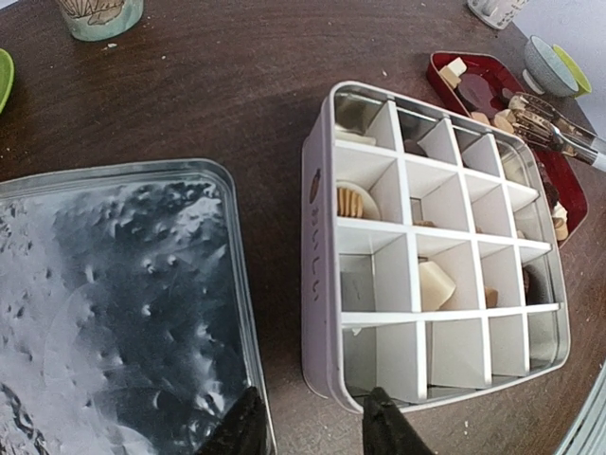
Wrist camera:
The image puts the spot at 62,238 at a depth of 15.2 centimeters.
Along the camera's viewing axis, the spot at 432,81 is 28.4 centimeters out.
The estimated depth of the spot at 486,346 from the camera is 15.4 centimeters.
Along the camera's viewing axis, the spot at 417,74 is 28.9 centimeters out.
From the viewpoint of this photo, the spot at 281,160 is 21.1 centimeters away.
